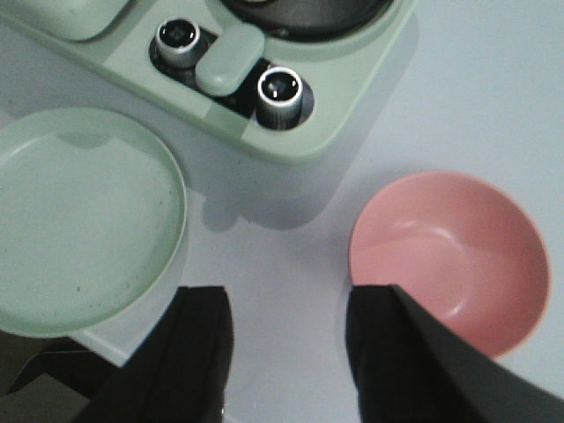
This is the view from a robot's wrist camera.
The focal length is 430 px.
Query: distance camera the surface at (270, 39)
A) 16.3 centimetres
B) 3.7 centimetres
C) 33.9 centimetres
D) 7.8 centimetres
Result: C
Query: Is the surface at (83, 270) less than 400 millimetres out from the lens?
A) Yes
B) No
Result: A
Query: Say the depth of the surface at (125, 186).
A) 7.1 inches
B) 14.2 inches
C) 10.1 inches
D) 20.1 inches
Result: B
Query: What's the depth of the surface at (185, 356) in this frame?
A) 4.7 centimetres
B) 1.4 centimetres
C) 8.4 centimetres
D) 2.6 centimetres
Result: C
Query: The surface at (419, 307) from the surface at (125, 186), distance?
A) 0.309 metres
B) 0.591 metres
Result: A
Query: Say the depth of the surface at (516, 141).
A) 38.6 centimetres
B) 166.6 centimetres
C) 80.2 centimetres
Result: A
